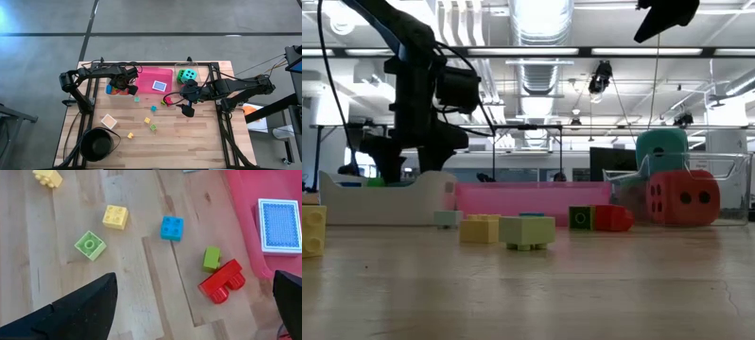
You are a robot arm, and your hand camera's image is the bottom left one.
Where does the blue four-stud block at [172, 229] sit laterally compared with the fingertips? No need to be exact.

Left 21mm.

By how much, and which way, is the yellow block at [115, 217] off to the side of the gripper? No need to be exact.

Left 111mm.

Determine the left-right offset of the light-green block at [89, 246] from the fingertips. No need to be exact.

Left 147mm.

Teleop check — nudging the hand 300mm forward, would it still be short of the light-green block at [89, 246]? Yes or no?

No.

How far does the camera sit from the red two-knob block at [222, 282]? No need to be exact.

327mm.

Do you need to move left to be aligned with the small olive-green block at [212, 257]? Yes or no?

No.

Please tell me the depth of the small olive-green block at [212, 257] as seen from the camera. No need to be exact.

339mm.

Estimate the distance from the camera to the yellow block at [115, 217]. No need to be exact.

371mm.

